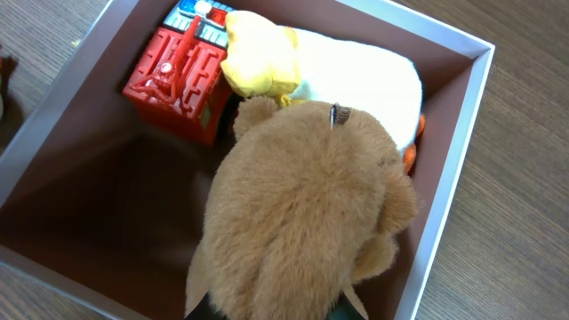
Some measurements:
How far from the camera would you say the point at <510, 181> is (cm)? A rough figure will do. The camera is 23 cm from the point at <510, 181>.
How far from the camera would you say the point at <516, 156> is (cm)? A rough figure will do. The camera is 24 cm from the point at <516, 156>.
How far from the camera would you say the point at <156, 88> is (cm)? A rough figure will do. The camera is 15 cm from the point at <156, 88>.
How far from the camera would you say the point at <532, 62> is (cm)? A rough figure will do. The camera is 26 cm from the point at <532, 62>.
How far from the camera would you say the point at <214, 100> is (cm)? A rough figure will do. The camera is 17 cm from the point at <214, 100>.
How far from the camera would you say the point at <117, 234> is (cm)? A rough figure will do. The camera is 20 cm from the point at <117, 234>.
